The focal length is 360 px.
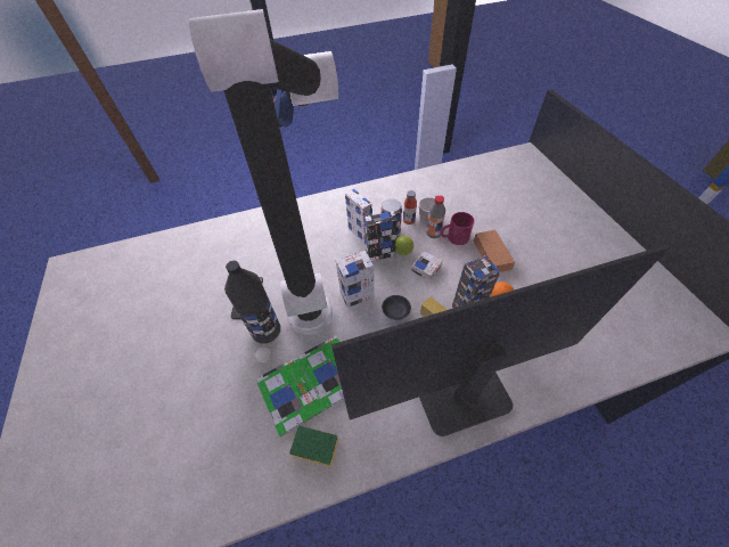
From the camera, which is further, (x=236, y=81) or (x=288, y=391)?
(x=288, y=391)

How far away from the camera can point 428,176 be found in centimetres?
148.9

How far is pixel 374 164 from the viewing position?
2.815 meters

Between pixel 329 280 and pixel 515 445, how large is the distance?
113.2 centimetres

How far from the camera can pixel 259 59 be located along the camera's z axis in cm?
55.9

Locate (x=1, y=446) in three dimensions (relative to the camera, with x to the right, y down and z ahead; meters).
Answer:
(-0.911, 0.433, 0.908)

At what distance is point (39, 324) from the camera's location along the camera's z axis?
3.679 ft

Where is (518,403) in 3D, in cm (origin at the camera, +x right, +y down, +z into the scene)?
(39.5, 33.4, 92.6)

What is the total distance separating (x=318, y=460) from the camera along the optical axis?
2.744ft

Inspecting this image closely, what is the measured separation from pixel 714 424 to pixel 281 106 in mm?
2189

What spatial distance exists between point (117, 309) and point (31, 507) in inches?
20.80

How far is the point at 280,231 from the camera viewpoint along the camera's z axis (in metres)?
0.804

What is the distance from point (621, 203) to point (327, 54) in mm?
1098

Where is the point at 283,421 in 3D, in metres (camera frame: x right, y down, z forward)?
(-0.205, 0.371, 0.909)

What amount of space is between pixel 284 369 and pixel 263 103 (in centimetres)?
67.0

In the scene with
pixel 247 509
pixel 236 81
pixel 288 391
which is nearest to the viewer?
pixel 236 81

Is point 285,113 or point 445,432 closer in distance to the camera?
point 445,432

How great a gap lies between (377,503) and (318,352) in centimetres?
86.0

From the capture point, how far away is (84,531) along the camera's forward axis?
0.794 m

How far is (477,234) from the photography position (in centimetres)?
123.1

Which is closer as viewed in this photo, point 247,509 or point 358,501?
point 247,509

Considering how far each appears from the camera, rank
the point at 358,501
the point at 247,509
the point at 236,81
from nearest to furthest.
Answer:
the point at 236,81 < the point at 247,509 < the point at 358,501

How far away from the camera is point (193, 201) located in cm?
262.9
